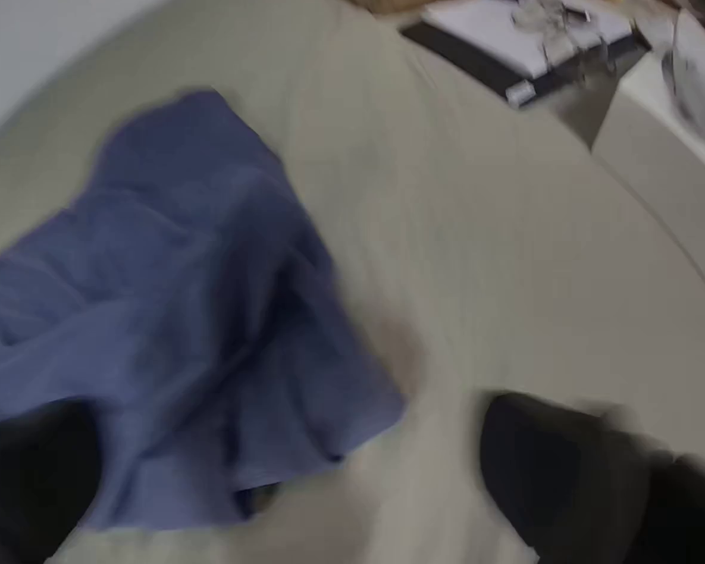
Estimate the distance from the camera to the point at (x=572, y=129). I'd estimate 206 millimeters.
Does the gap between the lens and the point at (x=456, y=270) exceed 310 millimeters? nope
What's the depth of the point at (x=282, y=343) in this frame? It's 174 millimeters away.
